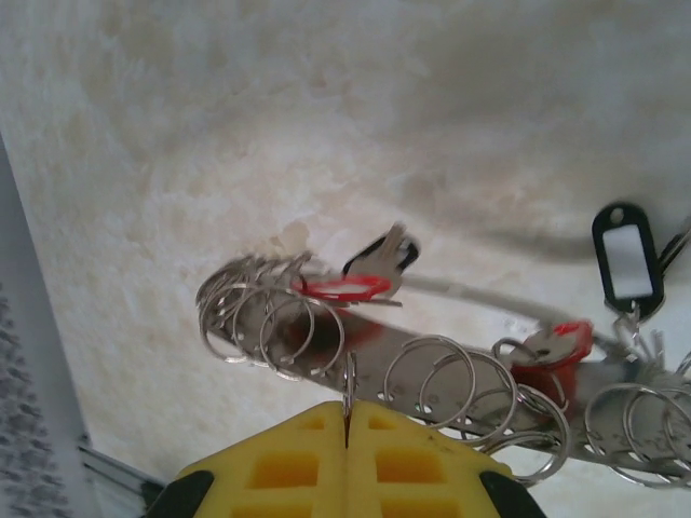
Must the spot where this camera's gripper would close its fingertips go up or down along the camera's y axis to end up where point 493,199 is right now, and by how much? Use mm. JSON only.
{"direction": "up", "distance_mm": 69}

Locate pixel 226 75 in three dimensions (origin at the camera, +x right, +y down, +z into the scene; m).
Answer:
(-0.088, -0.139, 0.310)

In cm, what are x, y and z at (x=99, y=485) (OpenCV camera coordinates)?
(-39.5, 35.6, 67.5)

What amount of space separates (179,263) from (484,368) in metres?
0.353

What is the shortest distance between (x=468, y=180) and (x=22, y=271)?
70.4 cm

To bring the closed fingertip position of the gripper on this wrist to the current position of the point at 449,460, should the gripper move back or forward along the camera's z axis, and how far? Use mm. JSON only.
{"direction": "back", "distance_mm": 27}

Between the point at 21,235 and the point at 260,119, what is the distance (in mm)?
557

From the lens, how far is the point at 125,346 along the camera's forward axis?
1.667ft

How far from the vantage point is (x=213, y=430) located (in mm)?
431

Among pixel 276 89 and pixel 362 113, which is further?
pixel 276 89

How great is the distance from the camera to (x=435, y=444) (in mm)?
71

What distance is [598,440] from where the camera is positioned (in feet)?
0.369

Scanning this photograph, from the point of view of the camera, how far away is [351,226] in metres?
0.275

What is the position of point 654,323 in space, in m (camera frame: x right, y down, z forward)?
(0.139, 0.027, 0.189)

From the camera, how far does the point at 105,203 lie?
0.460m

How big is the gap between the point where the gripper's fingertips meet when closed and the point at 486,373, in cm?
3.6

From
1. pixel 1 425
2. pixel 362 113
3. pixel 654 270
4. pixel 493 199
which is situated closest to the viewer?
pixel 654 270

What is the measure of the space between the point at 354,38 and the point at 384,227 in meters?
0.111

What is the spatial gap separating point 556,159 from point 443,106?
2.51 inches

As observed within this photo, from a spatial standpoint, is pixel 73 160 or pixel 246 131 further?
pixel 73 160

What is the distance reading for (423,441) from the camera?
0.072 metres

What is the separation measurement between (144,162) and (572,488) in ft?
1.369

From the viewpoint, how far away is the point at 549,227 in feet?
0.677

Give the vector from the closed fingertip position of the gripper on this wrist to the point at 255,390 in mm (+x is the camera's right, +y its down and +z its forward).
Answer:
(-80, 76, 281)

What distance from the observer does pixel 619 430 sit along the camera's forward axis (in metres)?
0.112

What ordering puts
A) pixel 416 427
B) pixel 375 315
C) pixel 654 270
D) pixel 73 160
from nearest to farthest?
1. pixel 416 427
2. pixel 654 270
3. pixel 375 315
4. pixel 73 160

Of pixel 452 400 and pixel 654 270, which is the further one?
pixel 654 270
